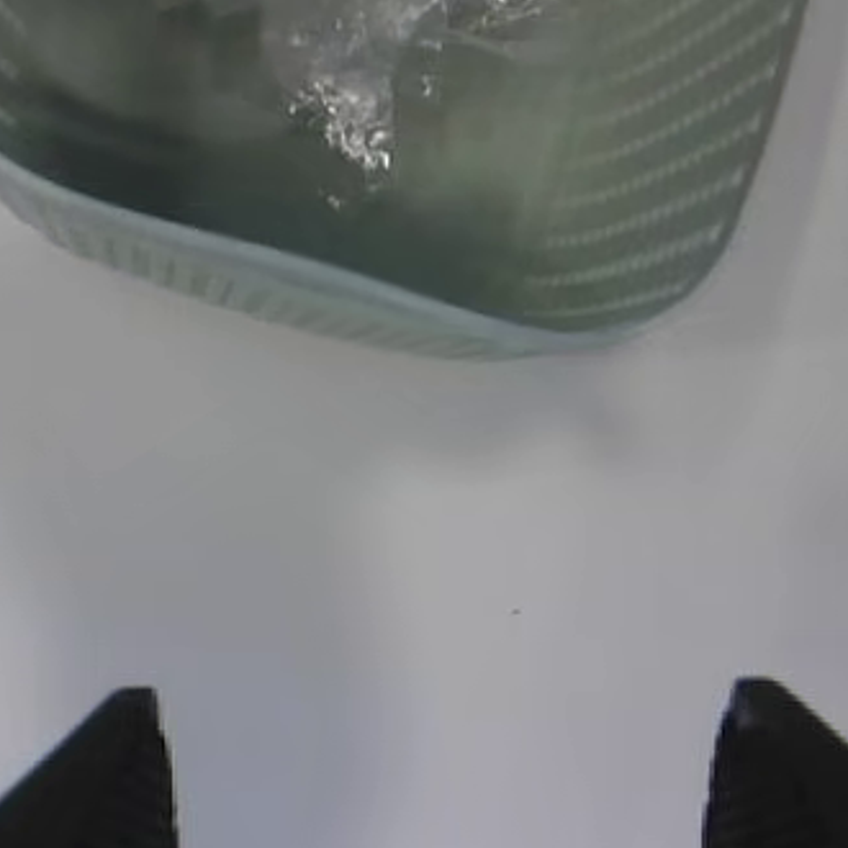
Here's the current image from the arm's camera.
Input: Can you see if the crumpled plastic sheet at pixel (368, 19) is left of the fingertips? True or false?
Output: True
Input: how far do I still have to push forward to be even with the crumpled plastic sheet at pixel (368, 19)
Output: 7.1 inches
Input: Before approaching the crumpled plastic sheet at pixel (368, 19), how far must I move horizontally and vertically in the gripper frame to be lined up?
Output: Left: 0.4 inches, then up: 1.8 inches
